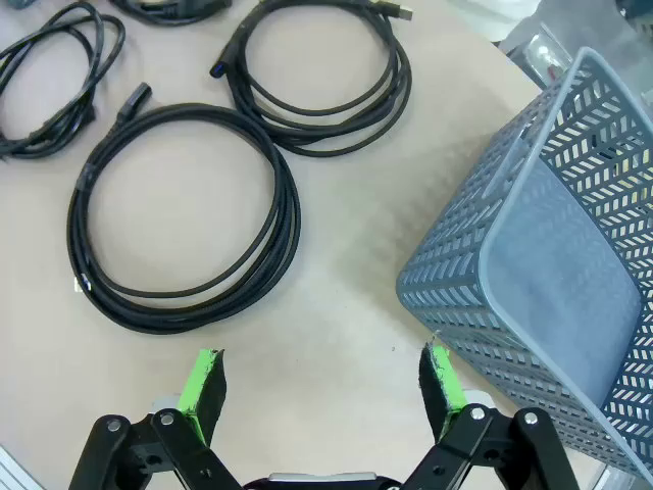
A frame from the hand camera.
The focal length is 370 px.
[request] When you look at this picture and think about how far things are from the camera, which would you say is nearer, the spot at (134, 303) or the spot at (447, 32)?
[reply] spot at (134, 303)
[request] If I drew a straight line from the spot at (132, 228) to the spot at (82, 344), how long would it be (cm)? Just the number.
[reply] 9.3
[request] Determine whether the spot at (575, 193) is positioned farther from the camera than the spot at (451, 301).
[reply] yes
[request] Camera distance of the spot at (92, 102) (cm)? Just the number.
[reply] 22.8
[request] Is the spot at (132, 228) out past 30cm from the camera?
[reply] no
[request] camera to the spot at (82, 344) distance pls
Answer in cm. Just the number.
[reply] 21.7
